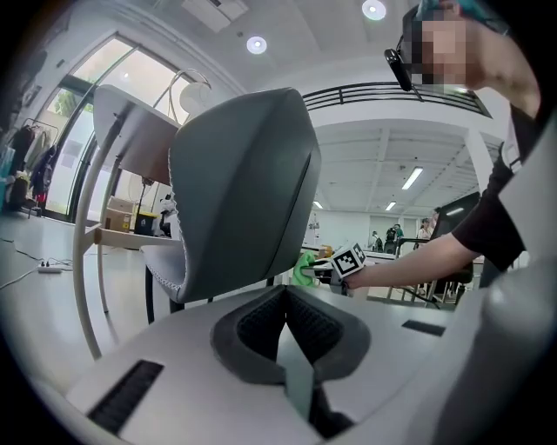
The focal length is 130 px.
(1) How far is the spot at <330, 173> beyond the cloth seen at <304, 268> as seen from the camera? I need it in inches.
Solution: 131.1 inches
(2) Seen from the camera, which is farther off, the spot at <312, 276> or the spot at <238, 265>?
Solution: the spot at <312, 276>
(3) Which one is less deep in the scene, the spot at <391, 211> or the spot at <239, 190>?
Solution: the spot at <239, 190>
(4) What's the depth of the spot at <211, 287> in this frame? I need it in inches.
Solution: 6.3 inches
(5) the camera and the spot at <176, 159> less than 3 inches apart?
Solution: no
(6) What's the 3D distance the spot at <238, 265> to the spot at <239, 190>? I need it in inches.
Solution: 4.6 inches
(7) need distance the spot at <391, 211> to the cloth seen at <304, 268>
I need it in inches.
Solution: 246.4 inches
